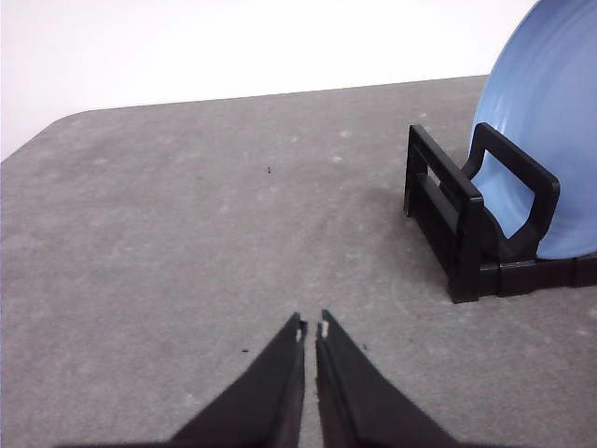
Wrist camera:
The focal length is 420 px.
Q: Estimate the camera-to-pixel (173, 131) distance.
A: 605 mm
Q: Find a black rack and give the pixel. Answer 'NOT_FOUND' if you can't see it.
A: (462, 238)
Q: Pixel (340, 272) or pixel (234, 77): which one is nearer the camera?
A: pixel (340, 272)
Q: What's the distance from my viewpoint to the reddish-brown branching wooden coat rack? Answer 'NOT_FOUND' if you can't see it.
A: NOT_FOUND
